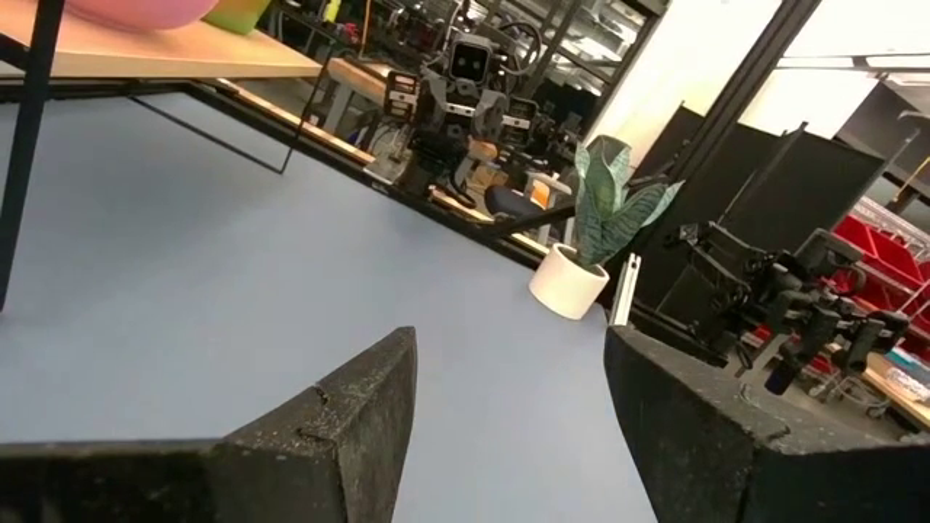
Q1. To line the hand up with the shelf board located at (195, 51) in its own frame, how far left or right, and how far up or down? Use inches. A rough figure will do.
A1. left: 8in, then up: 3in

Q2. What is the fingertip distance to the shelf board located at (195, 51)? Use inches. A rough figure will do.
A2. 13in

